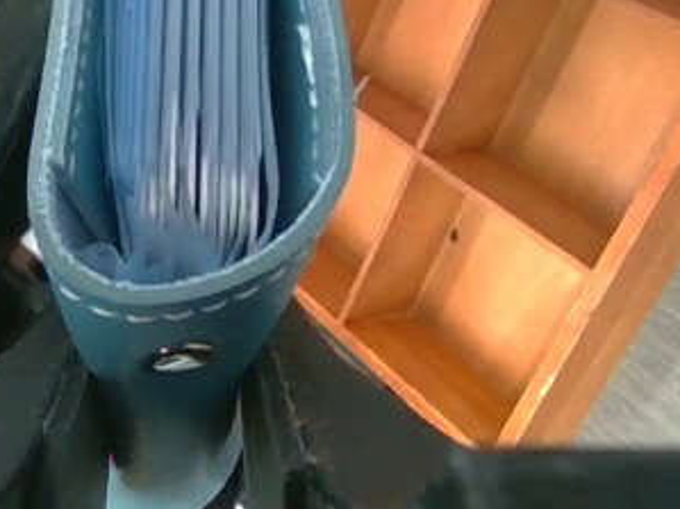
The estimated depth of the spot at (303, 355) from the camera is 4.2 in.
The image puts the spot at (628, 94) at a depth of 14.9 in.
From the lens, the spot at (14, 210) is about 5.2 in away.
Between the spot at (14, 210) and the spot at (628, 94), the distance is 11.5 in.
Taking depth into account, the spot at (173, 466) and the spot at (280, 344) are 1.1 in apart.
